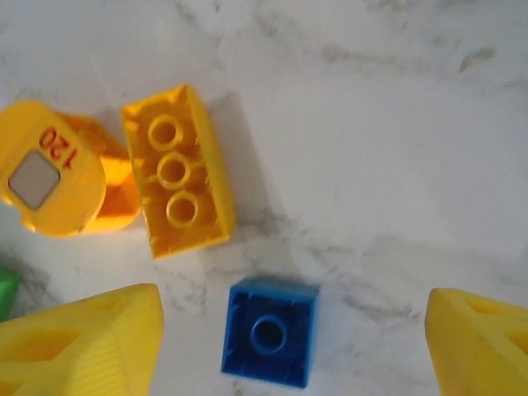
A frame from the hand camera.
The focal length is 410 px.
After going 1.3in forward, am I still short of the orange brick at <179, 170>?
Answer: yes
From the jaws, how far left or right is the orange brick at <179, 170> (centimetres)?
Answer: left: 4.7cm
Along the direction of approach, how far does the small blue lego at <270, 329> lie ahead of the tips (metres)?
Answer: 0.038m
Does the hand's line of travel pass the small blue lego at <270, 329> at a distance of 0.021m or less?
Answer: no
